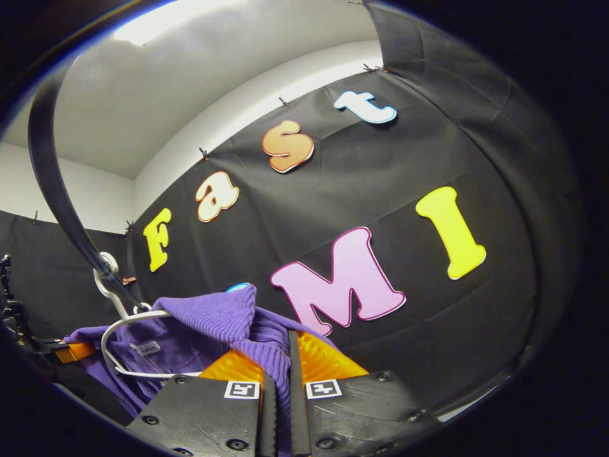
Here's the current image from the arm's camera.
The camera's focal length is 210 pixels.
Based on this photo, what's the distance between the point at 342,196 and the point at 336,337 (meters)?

0.476m

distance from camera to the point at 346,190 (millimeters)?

618mm

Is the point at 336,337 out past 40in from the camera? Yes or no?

No

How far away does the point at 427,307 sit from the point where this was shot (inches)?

17.3in

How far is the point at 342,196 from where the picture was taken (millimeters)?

618mm

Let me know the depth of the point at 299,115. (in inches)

30.5in

